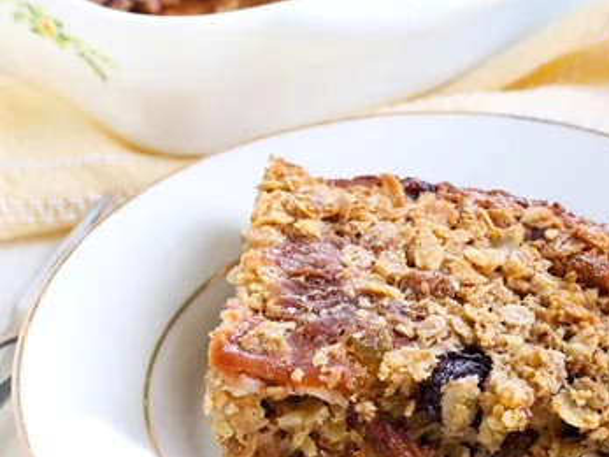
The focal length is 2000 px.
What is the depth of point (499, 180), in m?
0.468
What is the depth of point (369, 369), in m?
0.392
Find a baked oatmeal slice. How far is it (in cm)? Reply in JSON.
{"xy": [437, 350], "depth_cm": 39.7}
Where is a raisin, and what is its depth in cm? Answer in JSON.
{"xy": [453, 373], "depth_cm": 39.2}
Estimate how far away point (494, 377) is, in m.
0.391
